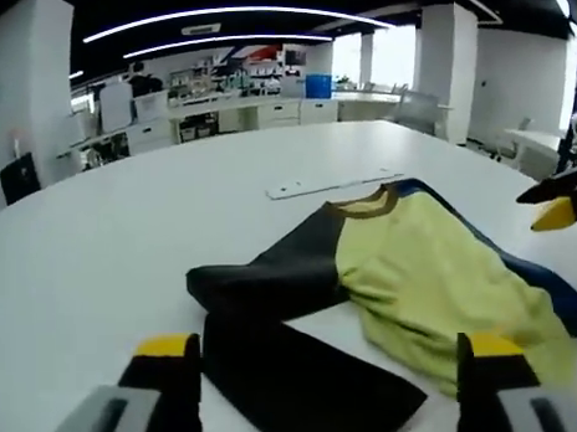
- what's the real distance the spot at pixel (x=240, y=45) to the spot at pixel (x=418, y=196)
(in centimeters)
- 685.1 cm.
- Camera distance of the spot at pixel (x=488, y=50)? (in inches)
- 122.0 in.
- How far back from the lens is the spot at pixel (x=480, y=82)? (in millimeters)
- 3523 mm.
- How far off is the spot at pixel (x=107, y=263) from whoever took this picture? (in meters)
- 0.315 m.
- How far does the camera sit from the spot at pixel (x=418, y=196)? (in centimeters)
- 39.0 cm.
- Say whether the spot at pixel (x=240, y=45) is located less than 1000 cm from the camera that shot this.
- Yes.
